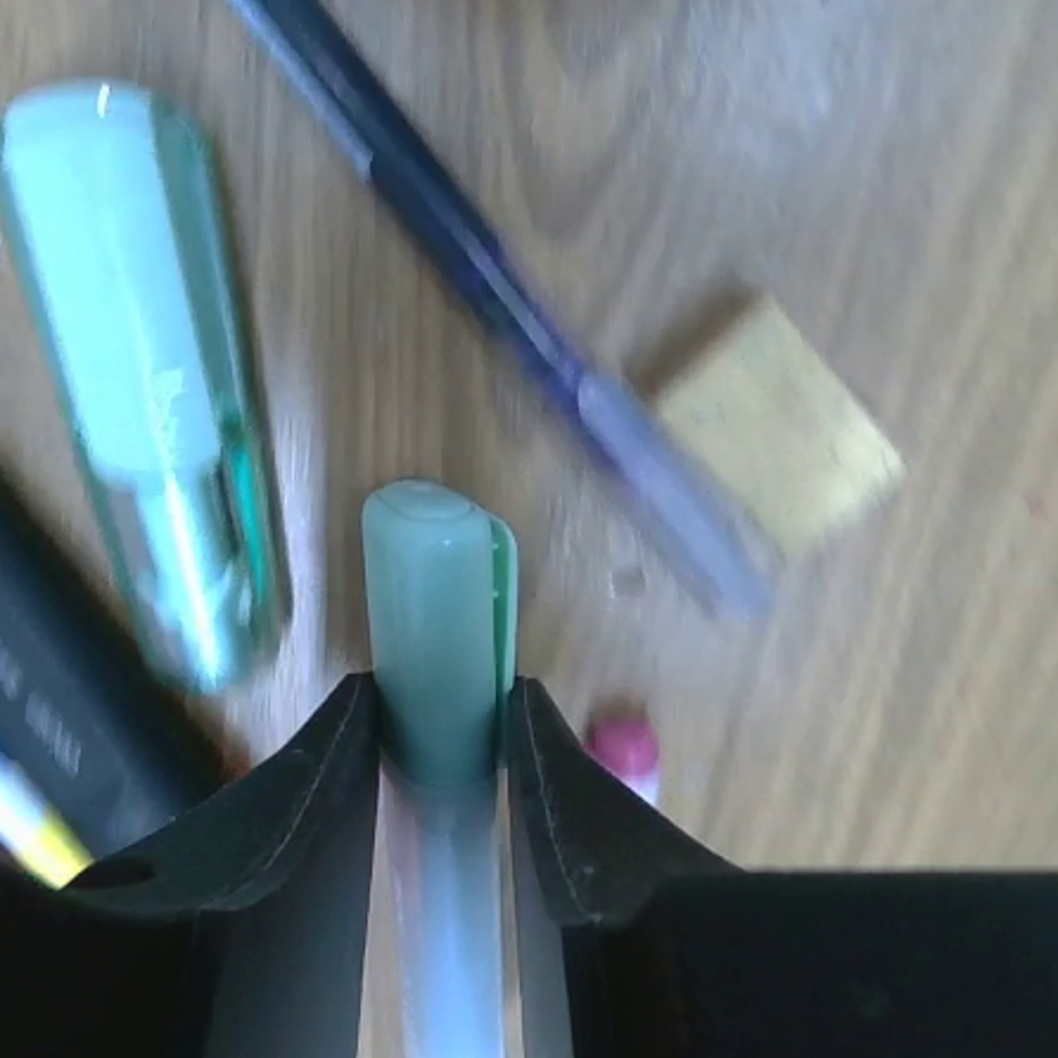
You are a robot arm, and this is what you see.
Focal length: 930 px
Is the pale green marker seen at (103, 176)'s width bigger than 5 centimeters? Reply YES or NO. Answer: NO
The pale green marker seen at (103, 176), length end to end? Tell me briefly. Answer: 8.4 centimeters, roughly.
